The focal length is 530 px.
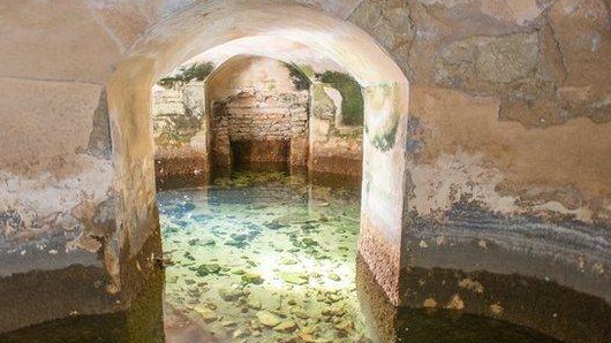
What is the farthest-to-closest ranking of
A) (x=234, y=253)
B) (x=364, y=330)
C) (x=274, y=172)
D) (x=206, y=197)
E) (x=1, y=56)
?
(x=274, y=172) > (x=206, y=197) > (x=234, y=253) > (x=364, y=330) > (x=1, y=56)

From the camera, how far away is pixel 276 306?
396 centimetres

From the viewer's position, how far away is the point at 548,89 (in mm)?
3355

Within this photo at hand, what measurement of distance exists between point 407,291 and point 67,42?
2744 millimetres

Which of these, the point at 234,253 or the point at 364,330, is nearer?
the point at 364,330

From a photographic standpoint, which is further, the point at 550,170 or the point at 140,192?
the point at 140,192

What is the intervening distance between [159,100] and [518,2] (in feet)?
21.4

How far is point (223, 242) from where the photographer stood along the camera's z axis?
5.49 m

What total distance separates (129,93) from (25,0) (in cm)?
114

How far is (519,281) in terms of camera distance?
3.65 m

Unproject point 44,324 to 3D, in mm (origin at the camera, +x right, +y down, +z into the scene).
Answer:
(-1764, 1030, 3402)

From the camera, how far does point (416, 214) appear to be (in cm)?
362

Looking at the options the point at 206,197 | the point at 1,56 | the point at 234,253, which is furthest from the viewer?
the point at 206,197

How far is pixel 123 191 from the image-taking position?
145 inches

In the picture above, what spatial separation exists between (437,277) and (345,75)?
18.0 feet

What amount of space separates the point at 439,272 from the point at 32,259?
108 inches

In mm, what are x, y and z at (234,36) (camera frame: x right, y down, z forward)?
(-674, -1251, 5002)

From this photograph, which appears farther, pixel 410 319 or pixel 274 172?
pixel 274 172

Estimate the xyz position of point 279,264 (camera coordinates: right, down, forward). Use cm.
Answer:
(-25, 86, 487)

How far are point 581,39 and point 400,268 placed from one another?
1747mm

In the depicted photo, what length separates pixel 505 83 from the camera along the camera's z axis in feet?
11.1

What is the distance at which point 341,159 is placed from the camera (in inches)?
370

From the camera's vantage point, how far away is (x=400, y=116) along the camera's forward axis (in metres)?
3.68
